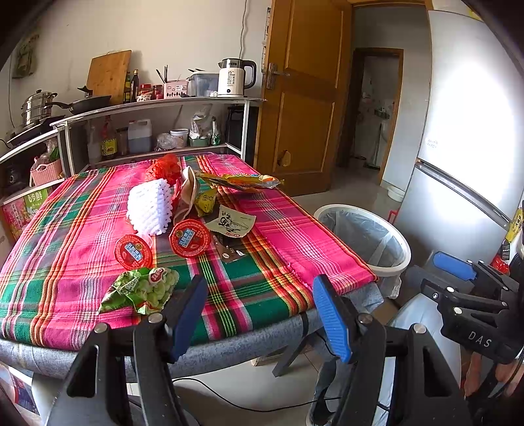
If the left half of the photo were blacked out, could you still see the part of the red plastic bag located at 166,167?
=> No.
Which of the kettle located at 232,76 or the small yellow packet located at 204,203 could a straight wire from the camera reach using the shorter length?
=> The small yellow packet.
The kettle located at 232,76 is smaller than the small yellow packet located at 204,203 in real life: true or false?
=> False.
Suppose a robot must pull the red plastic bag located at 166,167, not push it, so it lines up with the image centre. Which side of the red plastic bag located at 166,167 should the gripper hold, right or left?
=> Right.
